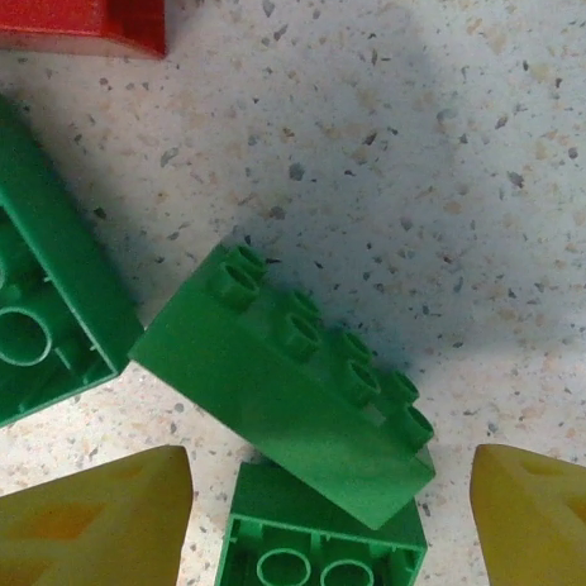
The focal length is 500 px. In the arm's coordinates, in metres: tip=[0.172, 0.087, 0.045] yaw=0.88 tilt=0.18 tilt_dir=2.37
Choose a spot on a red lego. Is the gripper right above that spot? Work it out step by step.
Red lego: pixel (109, 17)
Spot straight below the gripper: (330, 454)
Offset right in the image ≈ -0.032 m
Offset up in the image ≈ 0.078 m
Image right, in the arm's axes = (cos(yaw), sin(yaw)) = (cos(0.88), sin(0.88)) = (0.637, 0.771)
Image up, in the arm's axes = (-sin(yaw), cos(yaw)) = (-0.771, 0.637)
Move = offset right × image right + offset up × image up = -0.032 × (0.637, 0.771) + 0.078 × (-0.771, 0.637) = (-0.081, 0.025) m
New position = tip + move = (0.172, 0.087) + (-0.081, 0.025) = (0.091, 0.112) m
Distance to move = √((-0.081)² + 0.025²) = 0.085 m
Lined up (within 0.02 m)? 0.085 ≥ 0.02, so no
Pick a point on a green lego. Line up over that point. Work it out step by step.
Green lego: pixel (243, 346)
Spot straight below the gripper: (330, 454)
Offset right in the image ≈ -0.015 m
Offset up in the image ≈ 0.024 m
Image right, in the arm's axes = (cos(yaw), sin(yaw)) = (cos(0.88), sin(0.88)) = (0.637, 0.771)
Image up, in the arm's axes = (-sin(yaw), cos(yaw)) = (-0.771, 0.637)
Move = offset right × image right + offset up × image up = -0.015 × (0.637, 0.771) + 0.024 × (-0.771, 0.637) = (-0.028, 0.004) m
New position = tip + move = (0.172, 0.087) + (-0.028, 0.004) = (0.144, 0.091) m
Distance to move = √((-0.028)² + 0.004²) = 0.028 m
Lined up already (within 0.02 m)? 0.028 ≥ 0.02, so no
